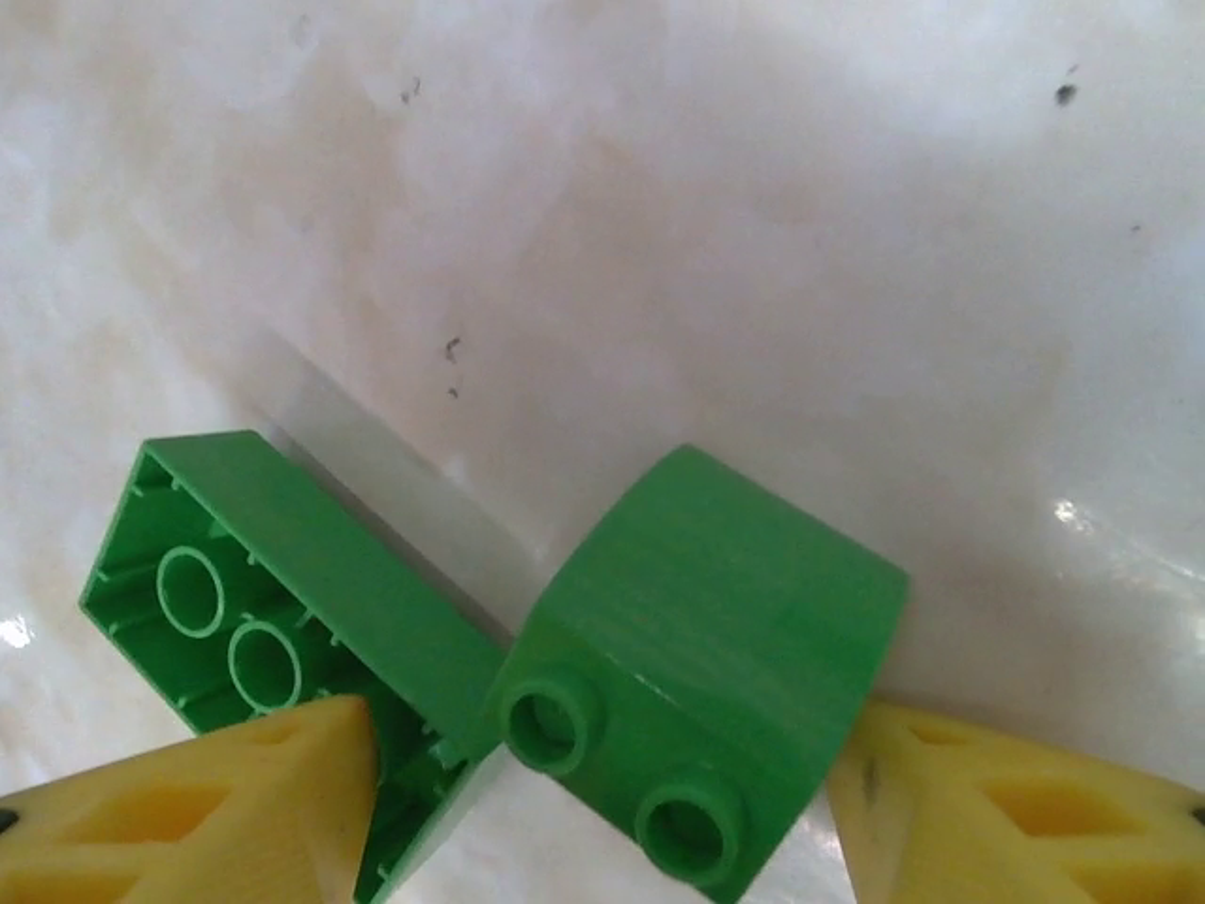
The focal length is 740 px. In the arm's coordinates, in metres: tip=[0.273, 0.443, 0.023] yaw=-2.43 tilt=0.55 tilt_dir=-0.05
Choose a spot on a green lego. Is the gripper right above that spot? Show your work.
Green lego: pixel (688, 673)
Spot straight below the gripper: (637, 708)
Error right in the image ≈ 0.016 m
Error up in the image ≈ 0.018 m
Image right, in the arm's axes = (cos(yaw), sin(yaw)) = (cos(-2.43), sin(-2.43)) = (-0.757, -0.653)
Image up, in the arm's axes = (-sin(yaw), cos(yaw)) = (0.653, -0.757)
Move = error right · image right + error up · image up = 0.016 · (-0.757, -0.653) + 0.018 · (0.653, -0.757) = (0.000, -0.024) m
New position = tip + move = (0.273, 0.443) + (0.000, -0.024) = (0.273, 0.419) m
Length of the move = √(0.000² + (-0.024)²) = 0.024 m
Lined up (within 0.02 m)? 0.024 ≥ 0.02, so no
